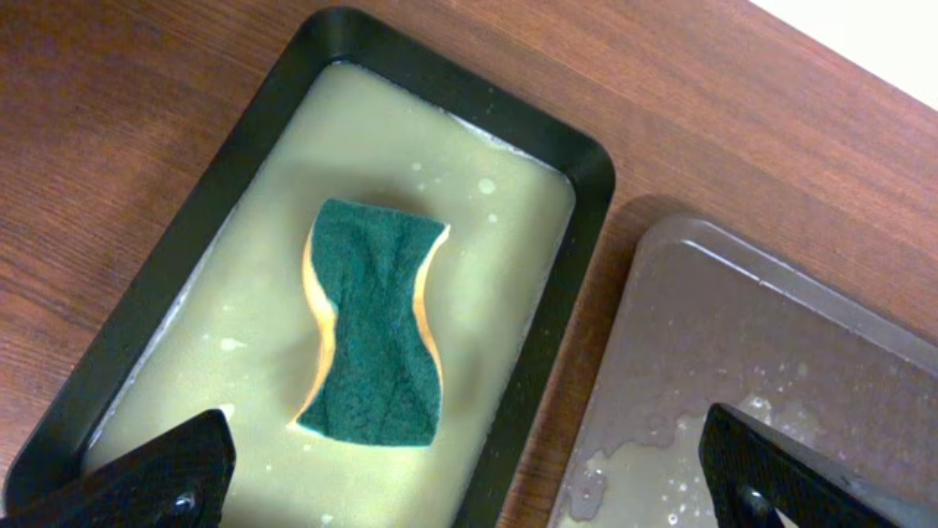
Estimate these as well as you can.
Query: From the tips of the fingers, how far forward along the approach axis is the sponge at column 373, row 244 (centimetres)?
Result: Approx. 14.1 centimetres.
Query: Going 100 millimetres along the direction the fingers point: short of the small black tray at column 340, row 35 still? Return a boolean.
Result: true
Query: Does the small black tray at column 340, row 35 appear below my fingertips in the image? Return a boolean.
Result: False.
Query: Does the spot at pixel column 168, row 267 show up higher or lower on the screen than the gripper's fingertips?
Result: In the photo, the spot at pixel column 168, row 267 appears higher than the gripper's fingertips.
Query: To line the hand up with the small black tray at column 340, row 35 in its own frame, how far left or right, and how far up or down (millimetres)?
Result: It's 73 millimetres to the left and 71 millimetres up in the gripper's frame.
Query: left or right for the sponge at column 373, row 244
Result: Left, that's it.
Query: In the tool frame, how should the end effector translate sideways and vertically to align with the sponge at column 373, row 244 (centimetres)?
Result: In gripper coordinates, pointing the fingers straight at the sponge at column 373, row 244 calls for a shift of 4.7 centimetres to the left and 2.0 centimetres down.
